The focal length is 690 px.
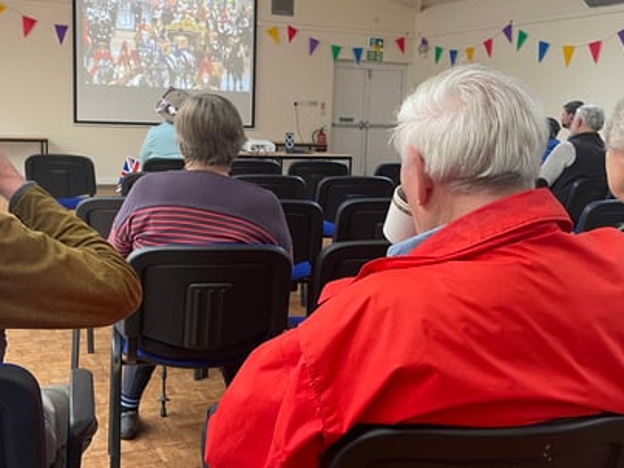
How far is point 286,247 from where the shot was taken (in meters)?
2.25

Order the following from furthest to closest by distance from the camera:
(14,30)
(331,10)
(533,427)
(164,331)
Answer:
(331,10) → (14,30) → (164,331) → (533,427)

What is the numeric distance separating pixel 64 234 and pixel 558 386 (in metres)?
0.86

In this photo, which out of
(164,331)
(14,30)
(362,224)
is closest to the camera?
(164,331)

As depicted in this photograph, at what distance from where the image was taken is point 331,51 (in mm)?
9979

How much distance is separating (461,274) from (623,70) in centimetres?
768

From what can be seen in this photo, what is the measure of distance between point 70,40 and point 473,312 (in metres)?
8.61

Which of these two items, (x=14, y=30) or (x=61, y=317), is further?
(x=14, y=30)

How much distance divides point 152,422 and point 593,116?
12.2 ft

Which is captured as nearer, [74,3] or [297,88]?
[74,3]

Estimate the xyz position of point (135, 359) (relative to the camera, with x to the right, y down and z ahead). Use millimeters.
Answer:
(-525, 371, 2022)

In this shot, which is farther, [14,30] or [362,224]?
[14,30]

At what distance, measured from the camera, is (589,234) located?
1038 millimetres

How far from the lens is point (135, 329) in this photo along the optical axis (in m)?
1.95

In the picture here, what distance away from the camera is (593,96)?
26.1ft

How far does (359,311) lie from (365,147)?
992 centimetres

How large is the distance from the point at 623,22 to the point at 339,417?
7948 millimetres

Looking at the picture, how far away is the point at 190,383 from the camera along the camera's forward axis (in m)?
2.92

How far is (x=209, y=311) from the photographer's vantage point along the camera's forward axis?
1.93 m

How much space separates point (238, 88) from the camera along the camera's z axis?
945 centimetres

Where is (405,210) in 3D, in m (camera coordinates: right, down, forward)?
(0.20, -0.05, 1.47)

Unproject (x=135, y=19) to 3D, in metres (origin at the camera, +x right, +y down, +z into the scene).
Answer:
(-2.25, -2.73, 8.62)

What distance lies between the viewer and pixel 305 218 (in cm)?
301
